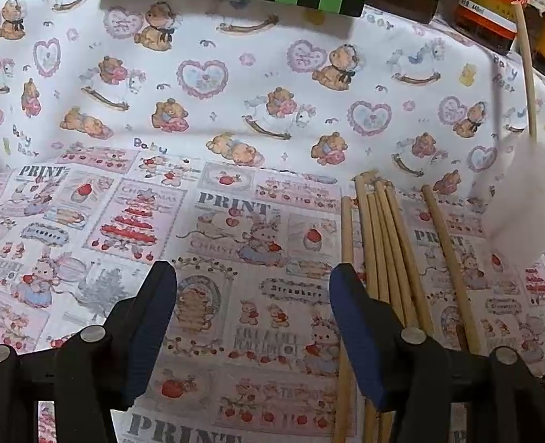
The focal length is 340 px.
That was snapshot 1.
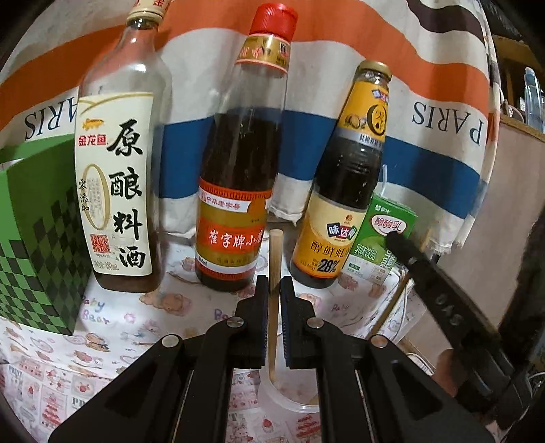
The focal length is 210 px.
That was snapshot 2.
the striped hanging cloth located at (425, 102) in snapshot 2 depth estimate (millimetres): 193
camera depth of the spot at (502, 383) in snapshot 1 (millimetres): 60
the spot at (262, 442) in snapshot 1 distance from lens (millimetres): 139
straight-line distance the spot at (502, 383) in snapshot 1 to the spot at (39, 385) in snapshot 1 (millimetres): 111
